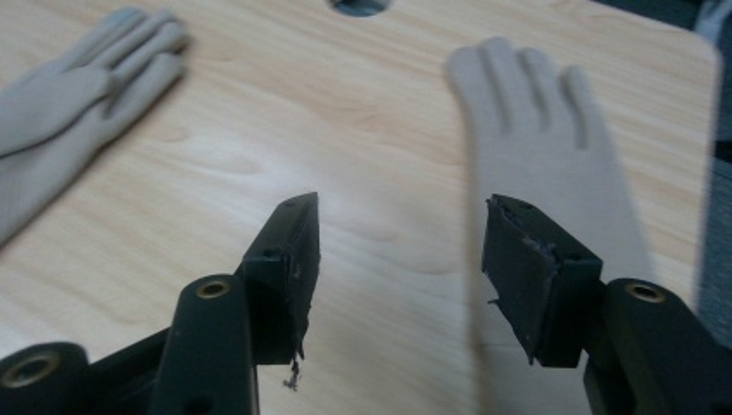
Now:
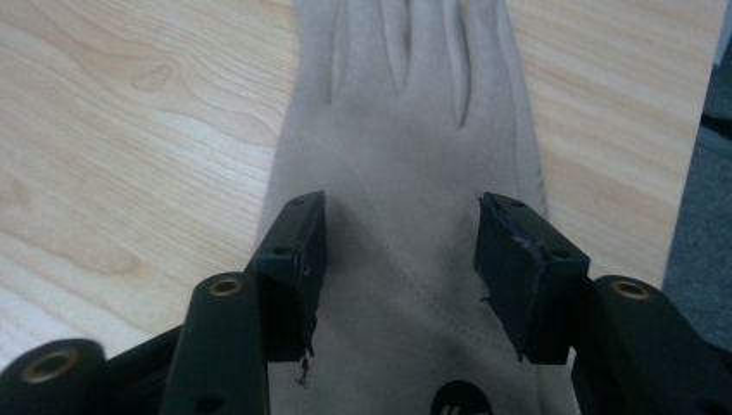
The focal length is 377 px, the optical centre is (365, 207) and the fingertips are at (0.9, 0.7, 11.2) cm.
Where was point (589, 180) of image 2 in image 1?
[648, 181]
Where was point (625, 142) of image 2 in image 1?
[665, 158]
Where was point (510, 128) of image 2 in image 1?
[606, 151]
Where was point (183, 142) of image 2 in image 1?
[398, 163]
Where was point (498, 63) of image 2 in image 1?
[594, 114]
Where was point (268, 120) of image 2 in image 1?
[448, 148]
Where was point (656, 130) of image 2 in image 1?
[683, 150]
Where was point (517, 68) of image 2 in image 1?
[601, 117]
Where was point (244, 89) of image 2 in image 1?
[427, 129]
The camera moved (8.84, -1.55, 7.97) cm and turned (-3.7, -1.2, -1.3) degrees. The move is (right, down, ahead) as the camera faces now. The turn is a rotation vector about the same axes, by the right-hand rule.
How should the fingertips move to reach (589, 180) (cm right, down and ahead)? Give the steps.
Same point in image 1: (648, 181)
Lens distortion: small
With the camera's turn undone = (648, 181) rotated by (3.7, 1.2, 1.3) degrees = (663, 162)
Parallax in x = 663 - 589 = 74 px
Pixels from centre = 663 - 365 = 298 px
Depth = (focal length × move right - pixels from centre × move ahead) / parallax = (377 × 8.84 - 298 × 7.97) / 74 = (3332.68 - 2375.06) / 74 = 957.62 / 74 = 12.9 cm
Right of the camera = (x - centre x) × depth / focal length = (589 - 365) × 12.9 / 377 = 7.7 cm
Down from the camera = (y - centre y) × depth / focal length = (180 - 207) × 12.9 / 377 = -0.9 cm
Offset = (right, down, depth) - fingertips = (7.7, -0.9, 12.9) - (0.9, 0.7, 11.2) = (6.8, -1.6, 1.7) cm
Between the fingers? no
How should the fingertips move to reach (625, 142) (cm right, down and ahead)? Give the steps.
Same point in image 1: (665, 158)
Lens distortion: small
With the camera's turn undone = (665, 158) rotated by (3.7, 1.2, 1.3) degrees = (683, 139)
Parallax in x = 683 - 625 = 58 px
Pixels from centre = 683 - 365 = 318 px
Depth = (focal length × move right - pixels from centre × move ahead) / parallax = (377 × 8.84 - 318 × 7.97) / 58 = (3332.68 - 2534.46) / 58 = 798.22 / 58 = 13.8 cm
Right of the camera = (x - centre x) × depth / focal length = (625 - 365) × 13.8 / 377 = 9.5 cm
Down from the camera = (y - centre y) × depth / focal length = (142 - 207) × 13.8 / 377 = -2.4 cm
Offset = (right, down, depth) - fingertips = (9.5, -2.4, 13.8) - (0.9, 0.7, 11.2) = (8.6, -3.1, 2.6) cm
Between the fingers? no
